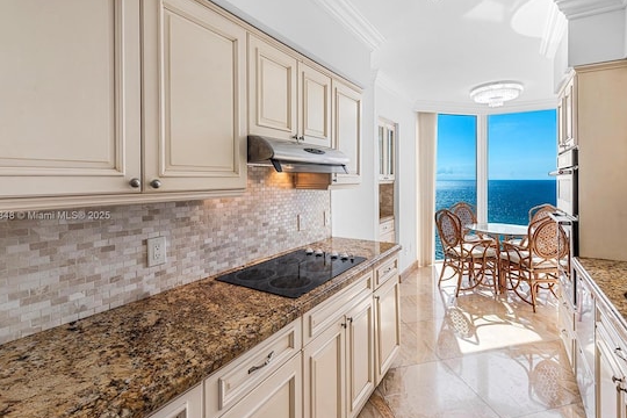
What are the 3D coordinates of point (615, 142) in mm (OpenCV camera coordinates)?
(1900, -419, 2037)

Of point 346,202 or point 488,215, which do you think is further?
point 488,215

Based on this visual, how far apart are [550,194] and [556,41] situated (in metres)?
3.62

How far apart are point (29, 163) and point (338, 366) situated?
1.47 meters

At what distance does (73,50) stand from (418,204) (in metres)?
5.07

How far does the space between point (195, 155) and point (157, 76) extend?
0.30 meters

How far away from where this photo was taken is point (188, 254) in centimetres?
167

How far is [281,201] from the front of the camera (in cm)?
230

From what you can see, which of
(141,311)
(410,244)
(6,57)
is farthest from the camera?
(410,244)

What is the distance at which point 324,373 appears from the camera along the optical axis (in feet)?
5.20

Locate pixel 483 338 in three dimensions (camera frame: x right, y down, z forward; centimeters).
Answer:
(157, 119, 302)

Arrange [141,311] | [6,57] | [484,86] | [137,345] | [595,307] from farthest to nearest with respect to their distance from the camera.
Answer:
[484,86] → [595,307] → [141,311] → [137,345] → [6,57]

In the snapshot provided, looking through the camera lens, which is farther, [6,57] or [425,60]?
[425,60]

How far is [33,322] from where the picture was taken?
116 centimetres

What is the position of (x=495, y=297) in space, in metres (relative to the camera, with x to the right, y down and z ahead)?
(2.25, 1.10, 4.05)

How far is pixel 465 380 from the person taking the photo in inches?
94.1

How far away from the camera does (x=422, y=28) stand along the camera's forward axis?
2.70m

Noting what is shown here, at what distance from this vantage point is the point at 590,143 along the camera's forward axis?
2094mm

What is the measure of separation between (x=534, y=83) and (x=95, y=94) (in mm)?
4786

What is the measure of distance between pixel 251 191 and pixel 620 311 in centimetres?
185

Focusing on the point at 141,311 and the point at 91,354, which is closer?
the point at 91,354

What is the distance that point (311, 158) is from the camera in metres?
1.79

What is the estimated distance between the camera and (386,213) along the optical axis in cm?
484
